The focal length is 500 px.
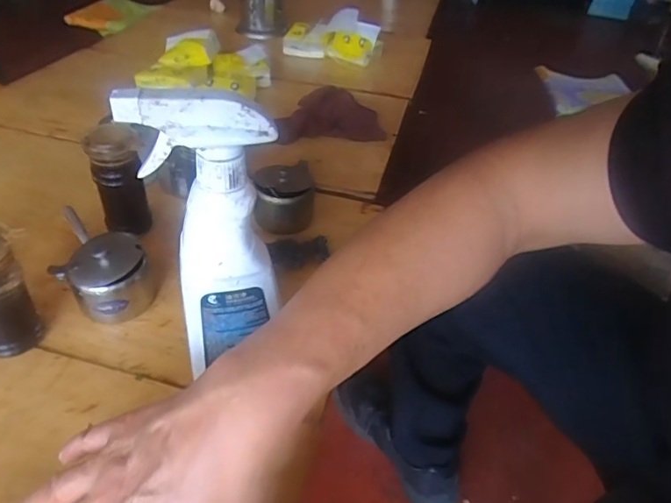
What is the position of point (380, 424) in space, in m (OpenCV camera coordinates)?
(0.074, 0.287, 0.836)

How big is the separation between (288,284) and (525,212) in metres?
0.30

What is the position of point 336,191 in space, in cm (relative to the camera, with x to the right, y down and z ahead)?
(0.1, -8.2, 68.8)

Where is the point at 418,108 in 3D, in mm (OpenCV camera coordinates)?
(318, -548, 1932)

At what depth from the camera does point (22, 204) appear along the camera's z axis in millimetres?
649

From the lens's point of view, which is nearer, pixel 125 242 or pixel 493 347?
pixel 125 242

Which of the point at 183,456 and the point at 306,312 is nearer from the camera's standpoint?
the point at 183,456

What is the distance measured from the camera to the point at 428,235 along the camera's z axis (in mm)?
315

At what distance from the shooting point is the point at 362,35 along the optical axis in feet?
3.33

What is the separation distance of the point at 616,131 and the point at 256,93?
72.2cm

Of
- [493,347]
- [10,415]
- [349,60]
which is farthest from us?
[349,60]

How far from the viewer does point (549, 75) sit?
1.35m

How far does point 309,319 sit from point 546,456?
772mm

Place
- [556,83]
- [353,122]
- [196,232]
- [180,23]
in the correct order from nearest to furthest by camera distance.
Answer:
[196,232] < [353,122] < [180,23] < [556,83]

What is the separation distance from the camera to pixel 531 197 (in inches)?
12.34

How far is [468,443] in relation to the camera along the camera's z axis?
0.88m

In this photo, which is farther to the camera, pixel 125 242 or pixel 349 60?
pixel 349 60

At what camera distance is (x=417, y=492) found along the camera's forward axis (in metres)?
0.80

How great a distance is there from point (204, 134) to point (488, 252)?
193 millimetres

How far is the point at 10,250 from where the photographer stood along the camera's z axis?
0.40 meters

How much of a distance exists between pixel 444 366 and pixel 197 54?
0.68 meters

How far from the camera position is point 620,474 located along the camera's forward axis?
1.527 feet

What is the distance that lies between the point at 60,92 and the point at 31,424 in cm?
66.7
